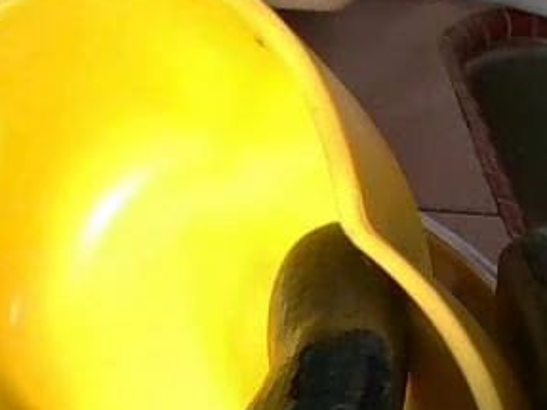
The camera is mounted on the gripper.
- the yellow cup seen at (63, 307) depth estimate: 17 centimetres
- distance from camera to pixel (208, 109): 15 centimetres
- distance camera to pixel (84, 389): 17 centimetres
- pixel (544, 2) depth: 40 centimetres
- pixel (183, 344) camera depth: 16 centimetres
